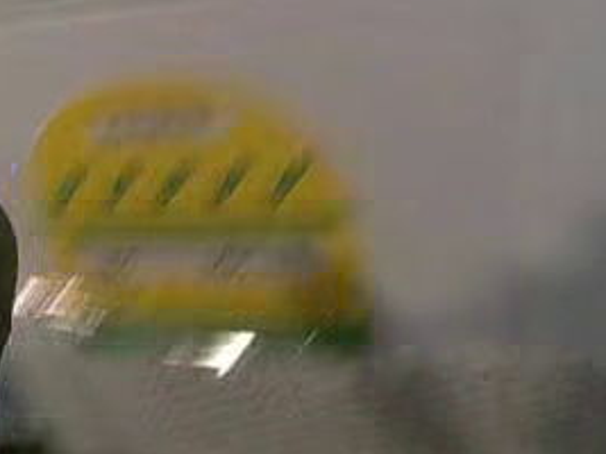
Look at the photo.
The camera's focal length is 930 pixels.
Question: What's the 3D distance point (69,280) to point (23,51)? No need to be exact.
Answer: 3 inches

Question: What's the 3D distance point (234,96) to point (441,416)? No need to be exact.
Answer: 4 inches

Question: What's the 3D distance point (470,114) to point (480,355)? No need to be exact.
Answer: 3 inches

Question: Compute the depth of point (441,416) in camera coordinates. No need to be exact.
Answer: 10 inches

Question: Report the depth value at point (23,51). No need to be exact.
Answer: 8 inches

